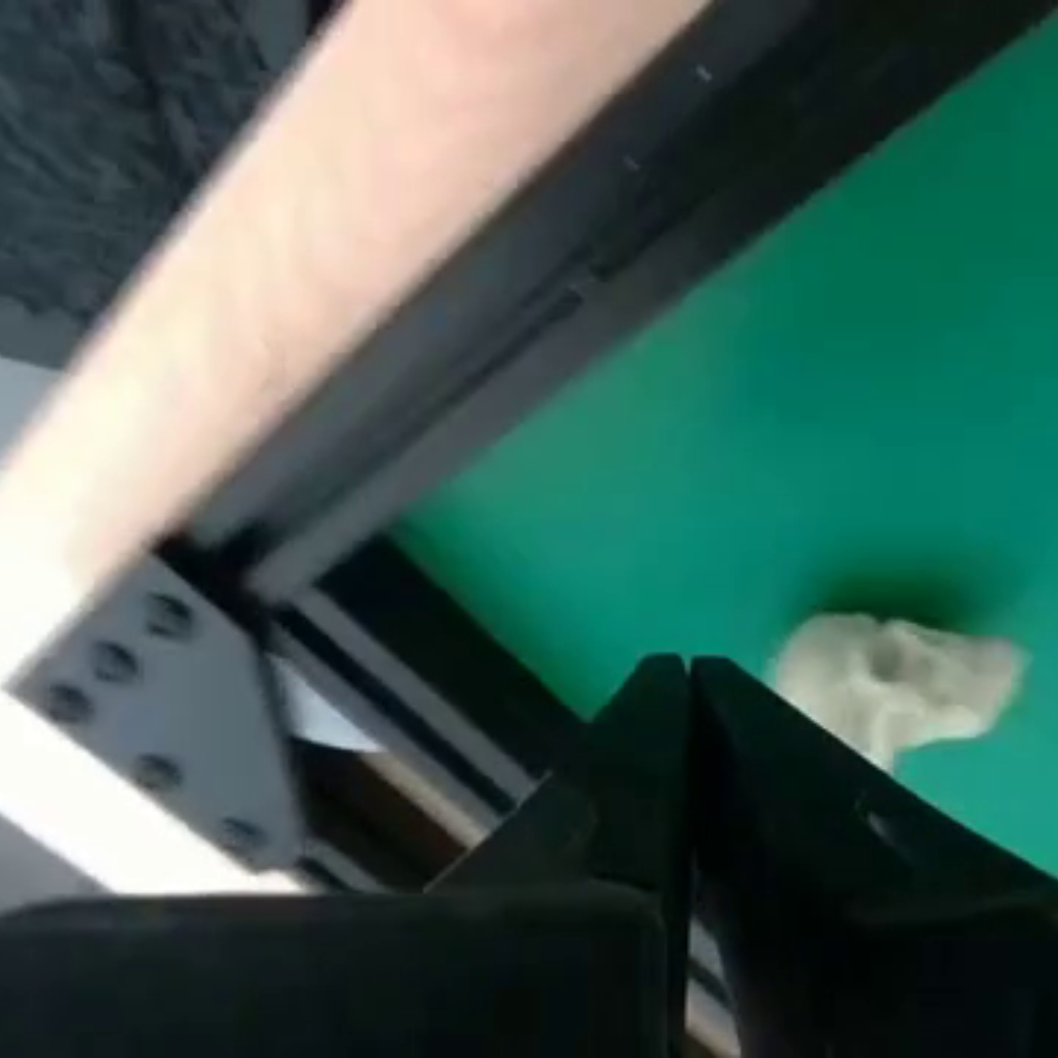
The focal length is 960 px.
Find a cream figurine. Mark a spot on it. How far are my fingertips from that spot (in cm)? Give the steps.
Where the fingertips would meet: pixel (685, 705), depth ≈ 11.0 cm
Cream figurine: pixel (897, 674), depth ≈ 13.5 cm
Ahead = object depth − fingertip depth = 13.5 − 11.0 = 2.5 cm
Right of the fingertips ≈ 3.3 cm
Down from the fingertips ≈ 0.0 cm
Straight-line distance = √(ahead² + right² + down²) = √(2.5² + 3.3² + 0.0²) = 4.1 cm
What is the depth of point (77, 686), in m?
0.163
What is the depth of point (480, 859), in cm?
6.3
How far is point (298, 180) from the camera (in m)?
0.116
